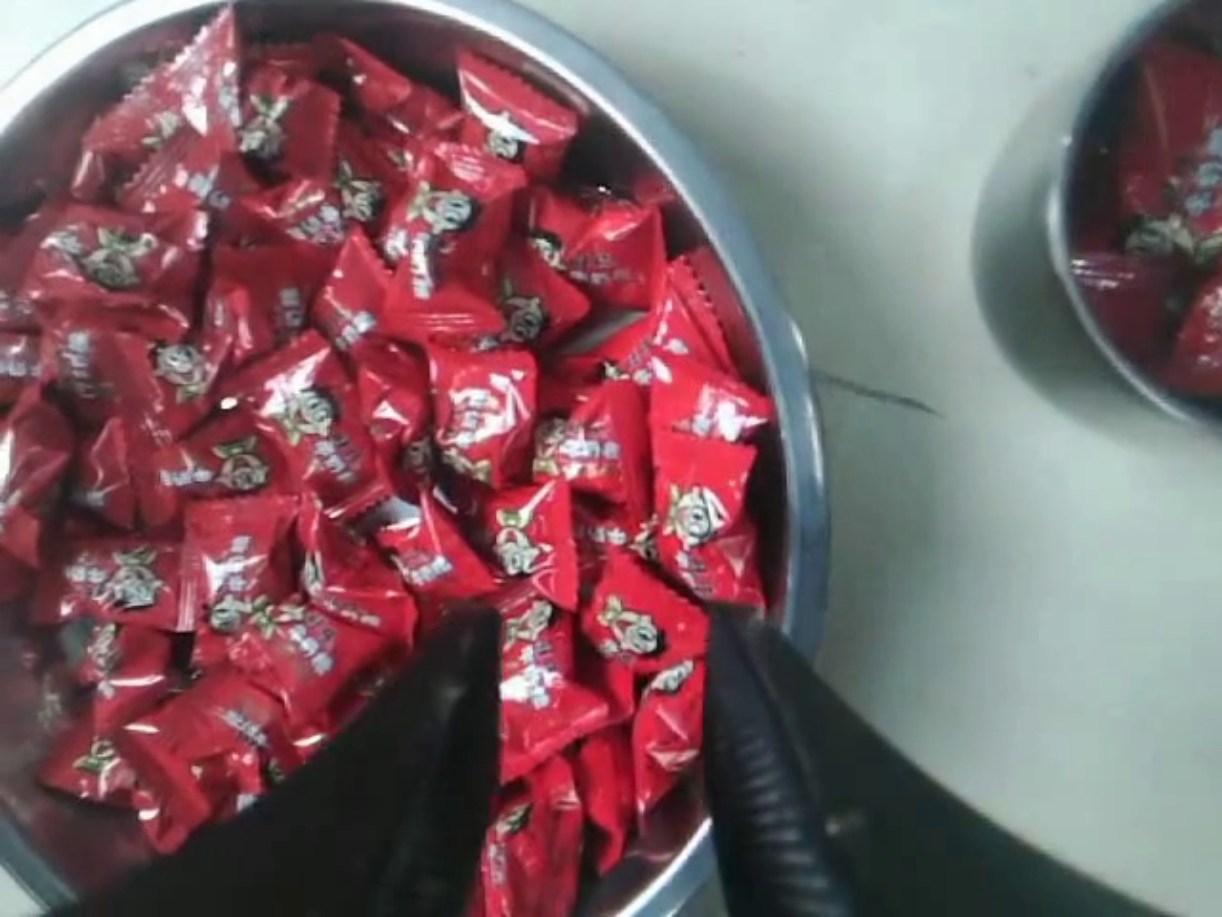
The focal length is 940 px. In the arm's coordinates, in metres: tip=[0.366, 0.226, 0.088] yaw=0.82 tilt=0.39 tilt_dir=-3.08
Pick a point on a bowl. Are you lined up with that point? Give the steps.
Bowl: pixel (62, 849)
Where the gripper would land: (699, 549)
Gap right in the picture ≈ -0.152 m
Gap up in the picture ≈ -0.085 m
Picture right, in the arm's axes = (cos(yaw), sin(yaw)) = (cos(0.82), sin(0.82)) = (0.682, 0.731)
Picture up, in the arm's axes = (-sin(yaw), cos(yaw)) = (-0.731, 0.682)
Move = gap right × picture right + gap up × picture up = -0.152 × (0.682, 0.731) + (-0.085) × (-0.731, 0.682) = (-0.042, -0.169) m
Goal = tip + move = (0.366, 0.226) + (-0.042, -0.169) = (0.324, 0.057) m
Distance to move = √((-0.042)² + (-0.169)²) = 0.174 m
Lined up (within 0.02 m)? 0.174 ≥ 0.02, so no
